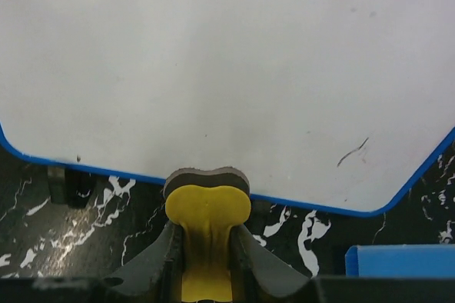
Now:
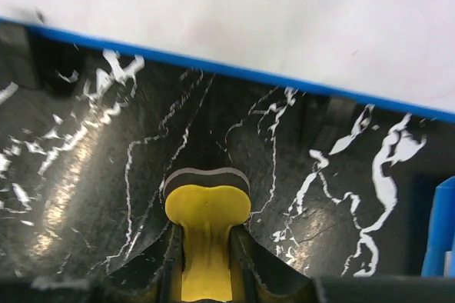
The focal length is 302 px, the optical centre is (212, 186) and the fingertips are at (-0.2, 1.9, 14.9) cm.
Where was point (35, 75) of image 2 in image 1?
[65, 195]
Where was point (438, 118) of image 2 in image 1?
[333, 212]
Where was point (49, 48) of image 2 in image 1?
[73, 177]
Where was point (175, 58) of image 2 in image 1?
[156, 179]
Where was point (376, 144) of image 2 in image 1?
[297, 228]
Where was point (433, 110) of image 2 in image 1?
[328, 207]
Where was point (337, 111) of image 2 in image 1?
[262, 209]
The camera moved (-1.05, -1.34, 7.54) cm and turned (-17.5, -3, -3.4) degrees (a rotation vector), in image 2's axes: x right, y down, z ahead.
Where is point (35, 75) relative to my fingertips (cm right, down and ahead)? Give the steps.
Match in image 1: (65, 195)
Lens distortion: small
Without the rotation = (65, 195) rotated by (17.5, 3, 3.4) degrees = (81, 93)
Disparity in x = 81 − 35 = 46 px
Pixels from centre = 81 − 212 = -131 px
Depth = (focal length × move right − pixels from centre × move ahead) / disparity = (302 × (-1.05) − (-131) × 7.54) / 46 = (-317.1 − (-987.74)) / 46 = 670.64 / 46 = 14.6 cm
Right of the camera = (x − centre x) × depth / focal length = (35 − 212) × 14.6 / 302 = -8.6 cm
Down from the camera = (y − centre y) × depth / focal length = (75 − 186) × 14.6 / 302 = -5.4 cm
Offset = (right, down, depth) − fingertips = (-8.6, -5.4, 14.6) − (-0.2, 1.9, 14.9) = (-8.4, -7.3, -0.3) cm
Between the fingers? no
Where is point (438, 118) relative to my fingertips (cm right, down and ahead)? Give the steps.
Match in image 1: (333, 212)
Lens distortion: small
Without the rotation = (333, 212) rotated by (17.5, 3, 3.4) degrees = (355, 126)
Disparity in x = 355 − 438 = -83 px
Pixels from centre = 355 − 212 = 143 px
Depth = (focal length × move right − pixels from centre × move ahead) / disparity = (302 × (-1.05) − 143 × 7.54) / (-83) = (-317.1 − 1078.22) / (-83) = -1395.32 / (-83) = 16.8 cm
Right of the camera ≈ 12.8 cm
Down from the camera ≈ -3.8 cm
Offset = (right, down, depth) − fingertips = (12.8, -3.8, 16.8) − (-0.2, 1.9, 14.9) = (13.0, -5.7, 1.9) cm
Between the fingers? no
